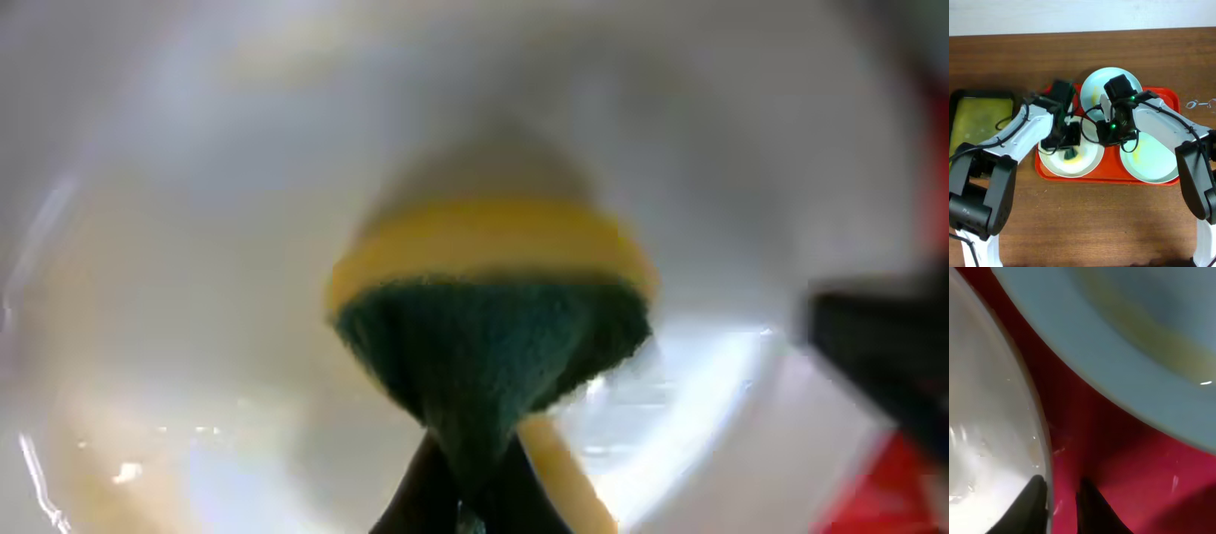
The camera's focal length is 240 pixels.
Seen from the camera, the spot at (1107,481) lies at a depth of 3.8 inches.
The back plate near (1182,334) lies at roughly 2.9 inches from the camera.
The estimated depth of the spot at (1096,395) from the camera is 3.4 inches.
Taking depth into account, the back plate near (1182,334) and the tray floor near (1123,452) are 1.8 inches apart.
The segment joining the spot at (1153,501) and the spot at (1155,394) has a length of 1.8 inches.
